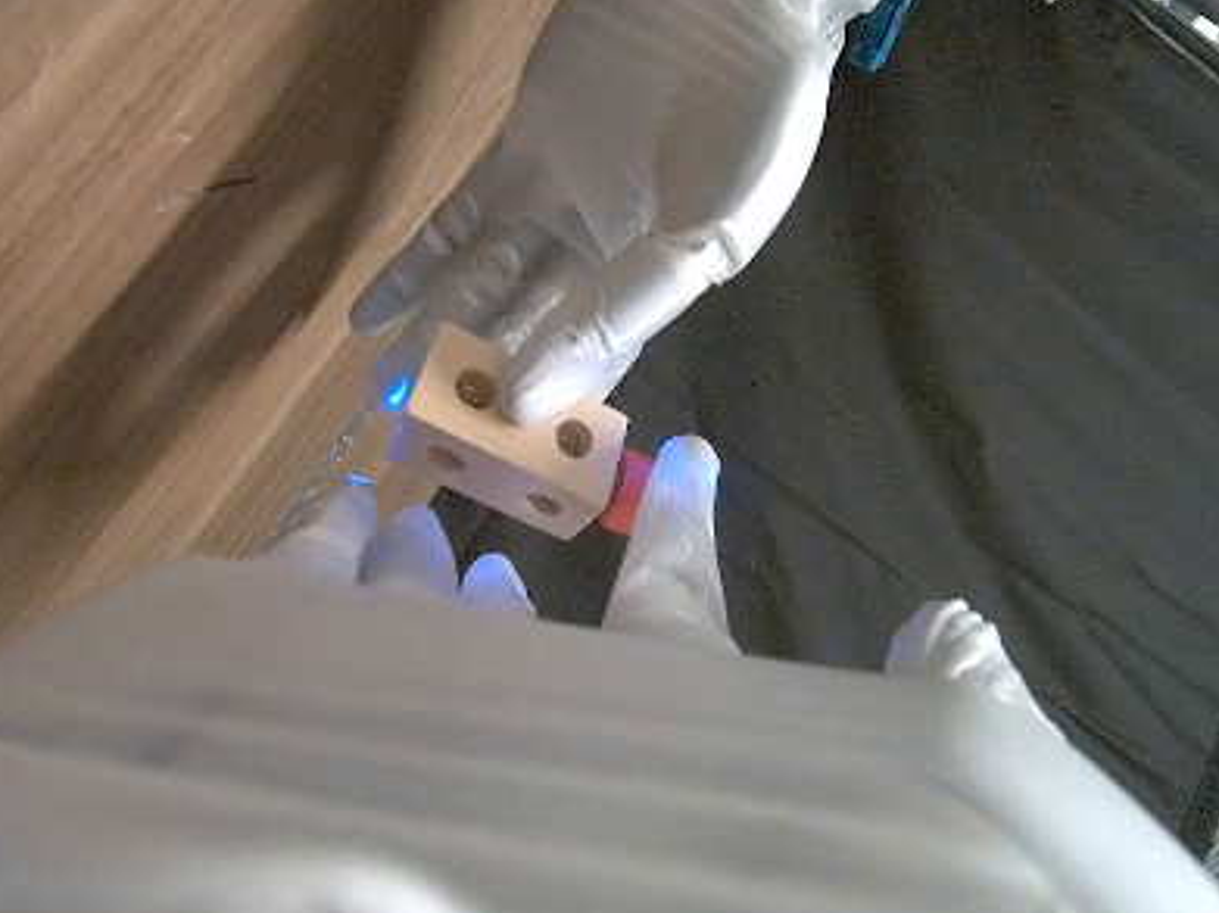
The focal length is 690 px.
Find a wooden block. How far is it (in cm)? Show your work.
Pixel: (537, 472)
Edges: (414, 388), (612, 487)
Size in the image = √((612 − 414)² + (487 − 388)²) = 221 px
Real size ≈ 6.1 cm
Distance from the camera = focal length × real size / size in the image = 690 × 6.1 / 221 = 19.0 cm
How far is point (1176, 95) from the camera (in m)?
0.876
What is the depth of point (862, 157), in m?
0.814
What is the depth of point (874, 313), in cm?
78.0
